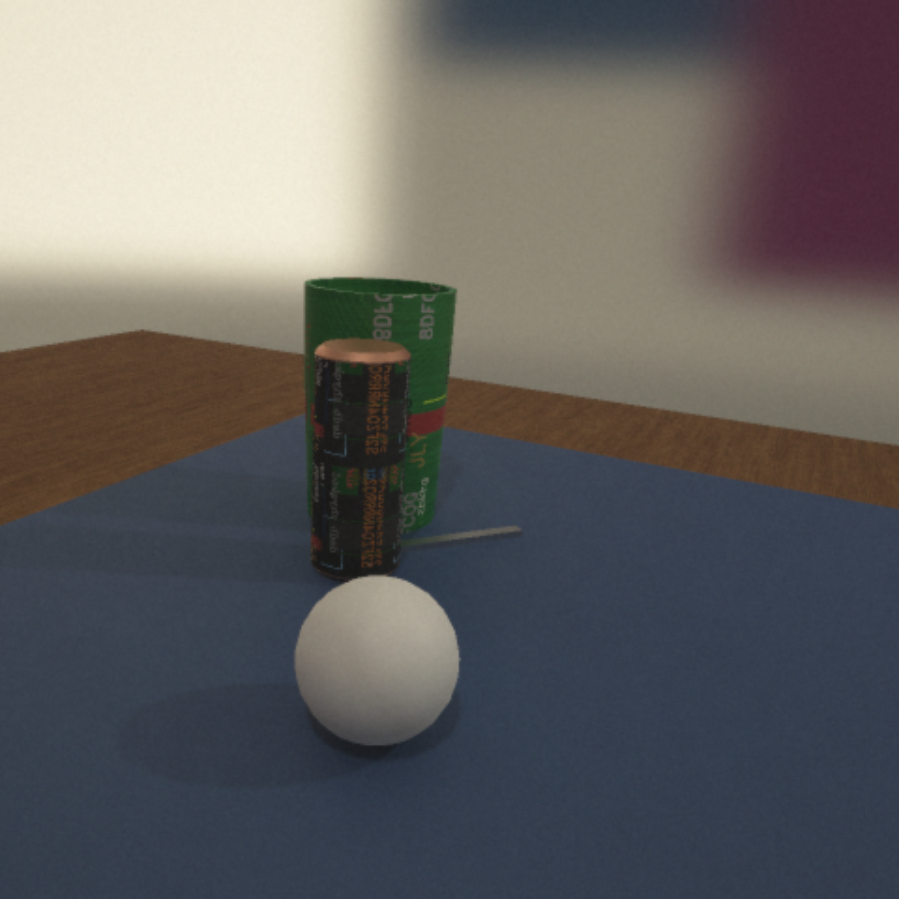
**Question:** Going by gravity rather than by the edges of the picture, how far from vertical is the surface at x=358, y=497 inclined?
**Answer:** Around 0°.

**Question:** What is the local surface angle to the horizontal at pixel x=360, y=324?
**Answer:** Around 89°.

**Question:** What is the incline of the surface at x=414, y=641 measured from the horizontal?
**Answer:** Around 50°.

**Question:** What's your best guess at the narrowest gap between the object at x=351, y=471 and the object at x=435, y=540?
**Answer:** Around 0.004m.

